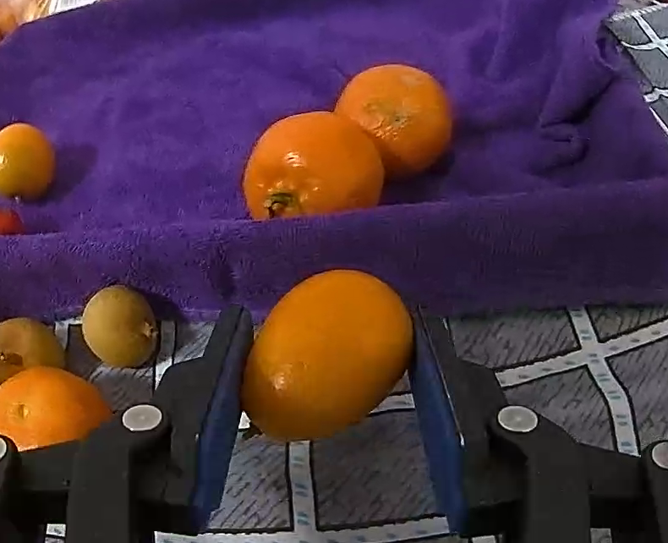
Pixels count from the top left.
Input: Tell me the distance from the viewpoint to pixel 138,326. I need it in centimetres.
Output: 14.8 centimetres
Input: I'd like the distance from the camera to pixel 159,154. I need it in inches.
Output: 8.5 inches
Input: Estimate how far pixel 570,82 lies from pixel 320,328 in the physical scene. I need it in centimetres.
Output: 13.9 centimetres
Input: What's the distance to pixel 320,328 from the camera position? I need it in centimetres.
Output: 10.4 centimetres
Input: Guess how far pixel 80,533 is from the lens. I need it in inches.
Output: 2.2 inches
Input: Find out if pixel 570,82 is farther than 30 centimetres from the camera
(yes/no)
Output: No
